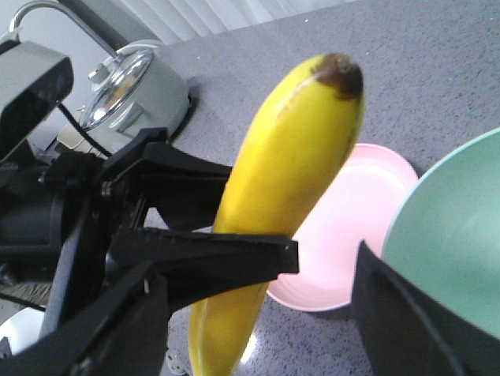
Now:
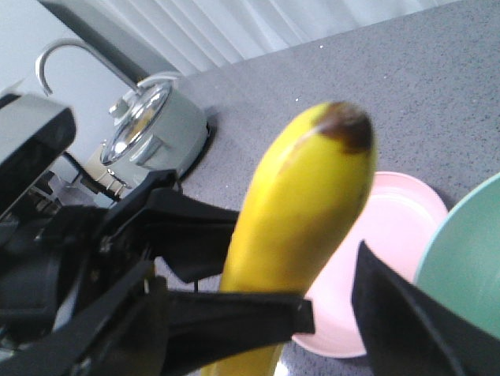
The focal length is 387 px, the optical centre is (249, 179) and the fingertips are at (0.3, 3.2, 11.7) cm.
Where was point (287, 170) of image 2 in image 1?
[286, 114]
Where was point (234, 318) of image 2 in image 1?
[230, 255]
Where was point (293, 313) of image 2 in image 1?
[281, 253]
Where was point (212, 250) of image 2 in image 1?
[204, 202]
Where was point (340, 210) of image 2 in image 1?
[331, 153]
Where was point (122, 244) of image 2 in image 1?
[122, 189]
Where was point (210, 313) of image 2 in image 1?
[208, 251]
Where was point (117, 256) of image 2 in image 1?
[116, 200]
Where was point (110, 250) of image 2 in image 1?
[110, 194]
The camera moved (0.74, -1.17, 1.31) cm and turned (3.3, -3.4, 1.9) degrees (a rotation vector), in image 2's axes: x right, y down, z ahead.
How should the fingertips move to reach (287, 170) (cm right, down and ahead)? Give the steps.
Same point in image 1: (286, 114)
Lens distortion: small
With the camera's turn undone = (286, 114) rotated by (-3.3, 3.4, -1.9) degrees = (307, 135)
Shift in y = 135 - 170 = -35 px
Pixels from centre = 135 - 179 = -44 px
Depth = (focal length * move down - pixels from centre * move ahead) / shift = (387 * (-1.17) - (-44) * 1.31) / (-35) = (-452.79 - (-57.64)) / (-35) = -395.15 / (-35) = 11.3 cm
Right of the camera = (x - centre x) * depth / focal length = (287 - 249) * 11.3 / 387 = 1.1 cm
Down from the camera = (y - centre y) * depth / focal length = (170 - 179) * 11.3 / 387 = -0.3 cm
Offset = (right, down, depth) - fingertips = (1.1, -0.3, 11.3) - (0.3, 3.2, 11.7) = (0.8, -3.5, -0.4) cm
Between the fingers? no
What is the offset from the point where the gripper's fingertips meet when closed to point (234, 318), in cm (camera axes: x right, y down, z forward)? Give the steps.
Same point in image 1: (230, 255)
Lens distortion: small
With the camera's turn undone = (230, 255) rotated by (-3.3, 3.4, -1.9) degrees = (256, 279)
Shift in y = 279 - 318 = -39 px
Pixels from centre = 279 - 179 = 100 px
Depth = (focal length * move down - pixels from centre * move ahead) / shift = (387 * (-1.17) - 100 * 1.31) / (-39) = (-452.79 - 131) / (-39) = -583.79 / (-39) = 15.0 cm
Right of the camera = (x - centre x) * depth / focal length = (234 - 249) * 15.0 / 387 = -0.6 cm
Down from the camera = (y - centre y) * depth / focal length = (318 - 179) * 15.0 / 387 = 5.4 cm
Offset = (right, down, depth) - fingertips = (-0.6, 5.4, 15.0) - (0.3, 3.2, 11.7) = (-0.9, 2.2, 3.3) cm
Between the fingers? no
